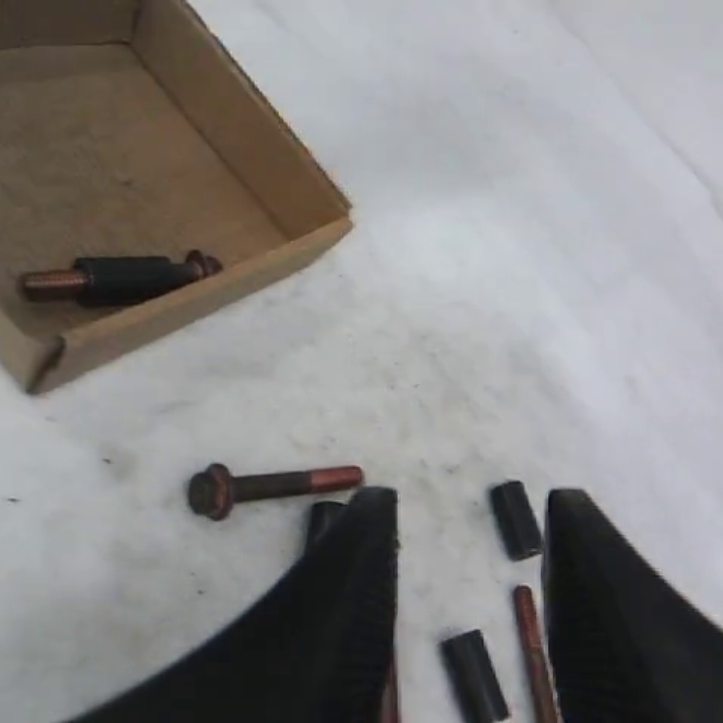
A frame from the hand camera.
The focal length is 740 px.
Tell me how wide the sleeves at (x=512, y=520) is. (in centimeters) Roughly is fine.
2 cm wide.
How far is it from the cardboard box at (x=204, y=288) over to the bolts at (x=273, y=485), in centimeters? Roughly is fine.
Around 8 cm, point to point.
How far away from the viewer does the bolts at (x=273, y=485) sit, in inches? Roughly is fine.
About 11 in.
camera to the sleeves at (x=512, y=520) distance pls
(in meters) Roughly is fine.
Depth: 0.35 m.
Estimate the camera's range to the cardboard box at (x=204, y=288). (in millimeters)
Around 273 mm.
